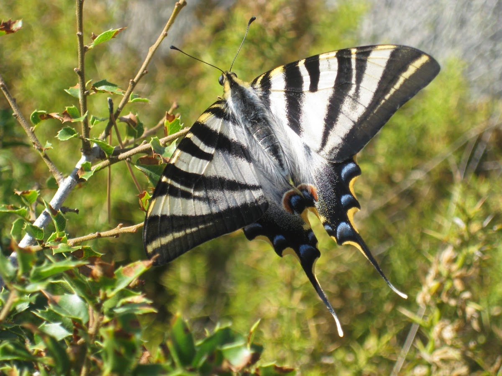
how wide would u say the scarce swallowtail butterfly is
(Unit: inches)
Looks like 2.9 in.
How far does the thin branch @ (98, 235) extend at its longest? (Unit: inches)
Maybe 0.7 in.
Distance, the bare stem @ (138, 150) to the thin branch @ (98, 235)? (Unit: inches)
They're about 0.6 in apart.
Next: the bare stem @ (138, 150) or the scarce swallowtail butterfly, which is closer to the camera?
The bare stem is closest.
